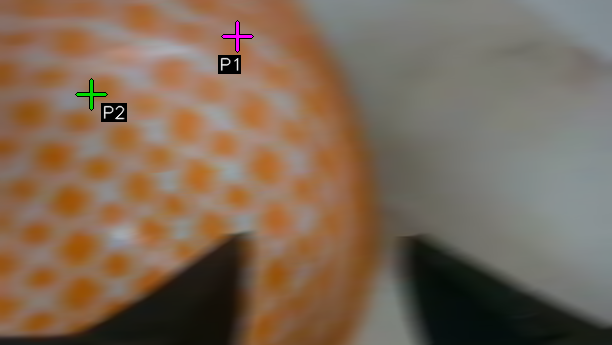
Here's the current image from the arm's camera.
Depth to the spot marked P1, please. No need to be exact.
125 mm
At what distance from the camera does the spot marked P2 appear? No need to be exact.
135 mm
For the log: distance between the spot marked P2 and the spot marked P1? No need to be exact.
52 mm
